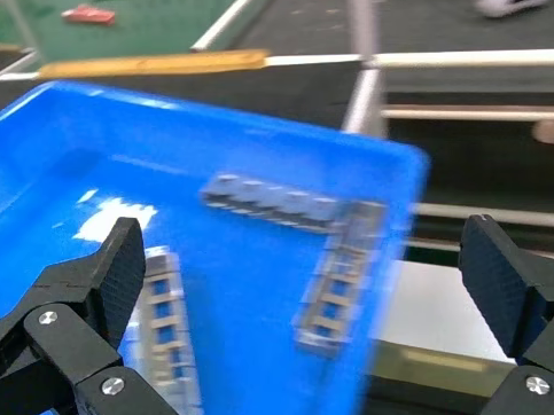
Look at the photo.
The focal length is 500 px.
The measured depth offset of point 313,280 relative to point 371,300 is 0.09 m.
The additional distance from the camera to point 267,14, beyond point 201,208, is 0.92 m.
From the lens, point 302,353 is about 0.32 m away.
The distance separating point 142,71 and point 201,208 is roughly 0.34 m.
